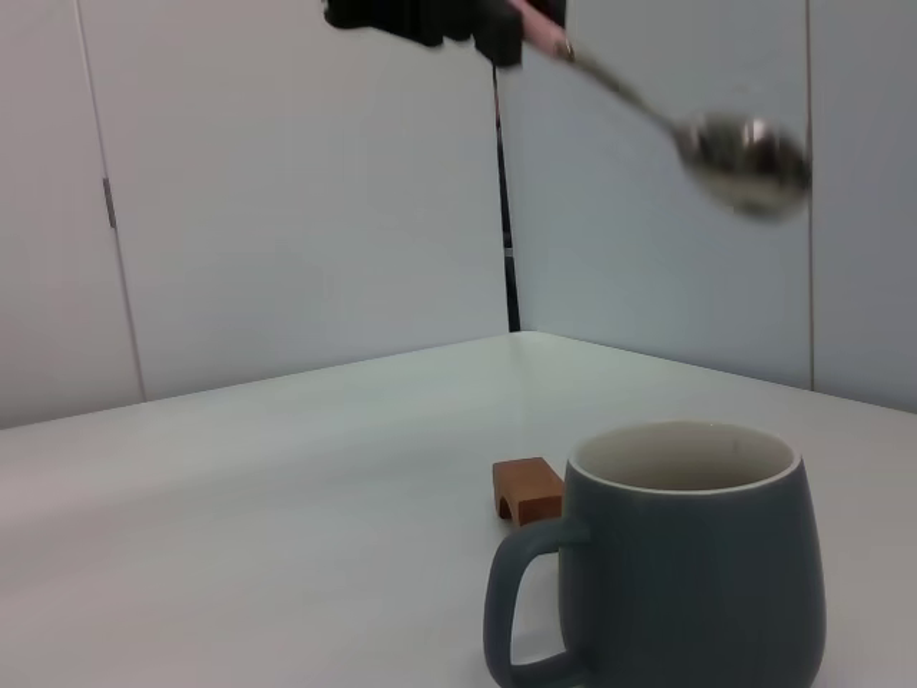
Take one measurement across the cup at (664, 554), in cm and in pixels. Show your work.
Actual size ≈ 10.7 cm
Edge pixels: (496, 554), (818, 554)
Size in the image = 818 − 496 = 322 px
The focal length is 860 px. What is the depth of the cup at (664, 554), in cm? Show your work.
Distance = focal length × actual size / size in the image = 860 × 10.7 / 322 = 28.6 cm
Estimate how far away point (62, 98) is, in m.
0.779
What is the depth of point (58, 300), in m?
0.805
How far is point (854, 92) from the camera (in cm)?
60.5
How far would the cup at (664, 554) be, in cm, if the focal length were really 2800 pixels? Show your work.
Distance = focal length × actual size / size in the image = 2800 × 10.7 / 322 = 93.0 cm
